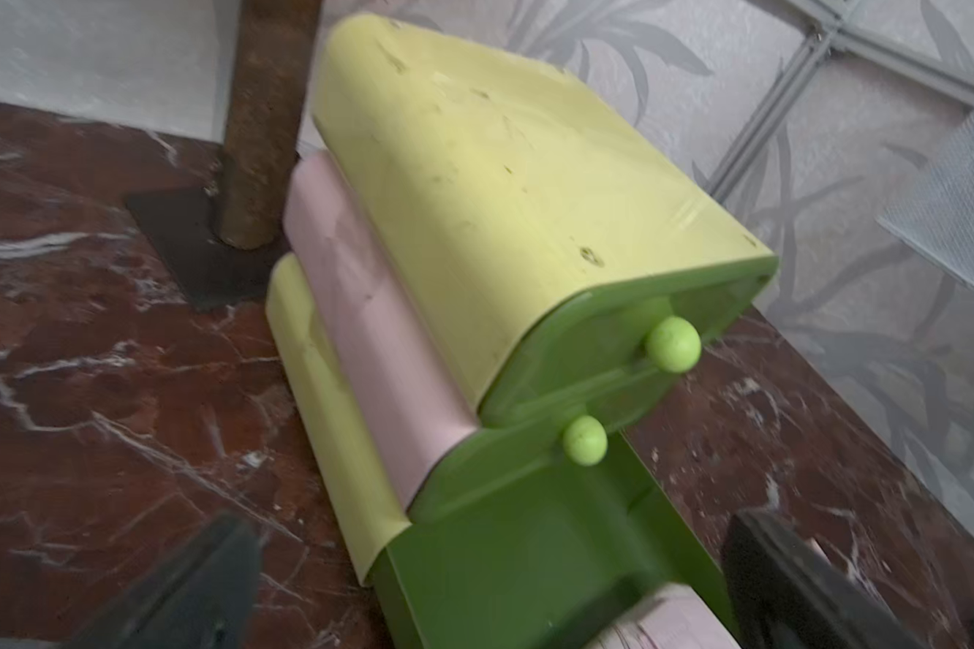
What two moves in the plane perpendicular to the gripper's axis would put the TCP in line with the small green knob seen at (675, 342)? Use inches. 3.2 inches to the right, then 1.6 inches down.
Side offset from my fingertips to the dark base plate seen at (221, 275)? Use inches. 8.4 inches to the left.
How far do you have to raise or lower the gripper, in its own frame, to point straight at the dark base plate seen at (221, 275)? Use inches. 3.9 inches down.
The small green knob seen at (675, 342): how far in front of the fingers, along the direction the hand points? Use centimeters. 11.6 centimeters.
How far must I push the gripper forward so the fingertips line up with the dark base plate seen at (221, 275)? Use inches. 11.1 inches.
